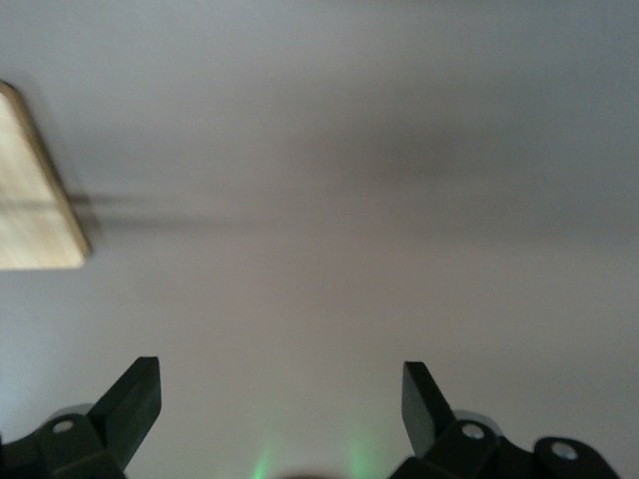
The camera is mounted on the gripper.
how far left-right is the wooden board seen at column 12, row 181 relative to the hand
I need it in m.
left 0.219
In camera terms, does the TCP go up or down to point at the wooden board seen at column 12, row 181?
up
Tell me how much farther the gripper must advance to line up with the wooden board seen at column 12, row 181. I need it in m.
0.160
